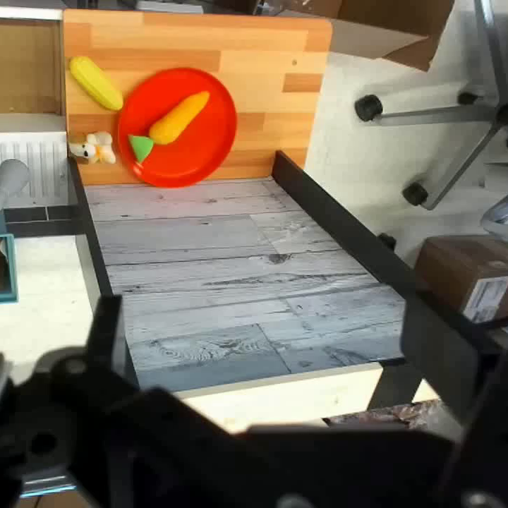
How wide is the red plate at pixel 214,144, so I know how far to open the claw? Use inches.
7.2 inches.

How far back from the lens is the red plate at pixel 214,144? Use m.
0.802 metres.

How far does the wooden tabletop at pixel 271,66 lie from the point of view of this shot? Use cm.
77.1 centimetres.

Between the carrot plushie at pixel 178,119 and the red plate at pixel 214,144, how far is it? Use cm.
7.5 centimetres.

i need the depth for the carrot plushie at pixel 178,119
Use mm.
759 millimetres.

